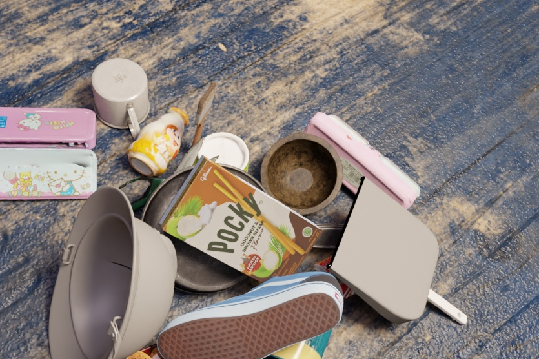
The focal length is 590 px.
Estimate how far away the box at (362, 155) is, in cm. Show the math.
Opposite edges: (309, 122), (409, 207)
Actual size: about 20.6 cm
Apparent size = sqrt((409 - 309)^2 + (207 - 122)^2) = 131 px
Depth = focal length * actual size / apparent size = 590 * 20.6 / 131 = 92.8 cm
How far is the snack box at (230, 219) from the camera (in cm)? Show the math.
Opposite edges: (179, 190), (300, 264)
Actual size: about 18.3 cm
Apparent size = sqrt((300 - 179)^2 + (264 - 190)^2) = 142 px
Depth = focal length * actual size / apparent size = 590 * 18.3 / 142 = 76.0 cm
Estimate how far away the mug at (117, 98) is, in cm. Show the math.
Opposite edges: (134, 62), (135, 139)
Actual size: about 11.6 cm
Apparent size = sqrt((135 - 134)^2 + (139 - 62)^2) = 77 px
Depth = focal length * actual size / apparent size = 590 * 11.6 / 77 = 88.9 cm
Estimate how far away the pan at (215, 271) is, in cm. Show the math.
Opposite edges: (147, 223), (335, 225)
Actual size: about 26.3 cm
Apparent size = sqrt((335 - 147)^2 + (225 - 223)^2) = 188 px
Depth = focal length * actual size / apparent size = 590 * 26.3 / 188 = 82.5 cm
